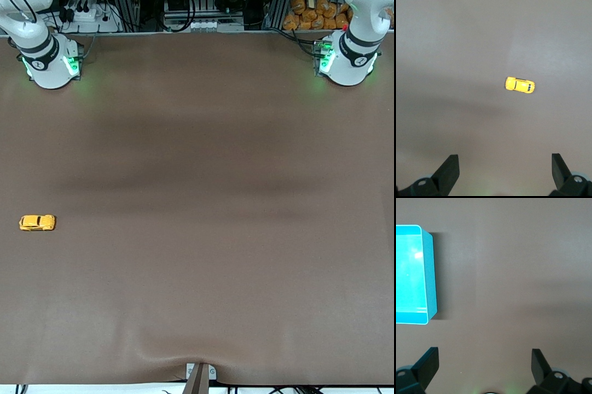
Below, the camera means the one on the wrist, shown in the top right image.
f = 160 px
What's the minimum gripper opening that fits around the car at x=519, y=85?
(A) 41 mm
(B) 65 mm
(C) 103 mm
A

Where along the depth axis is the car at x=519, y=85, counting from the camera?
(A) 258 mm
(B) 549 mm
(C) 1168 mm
B

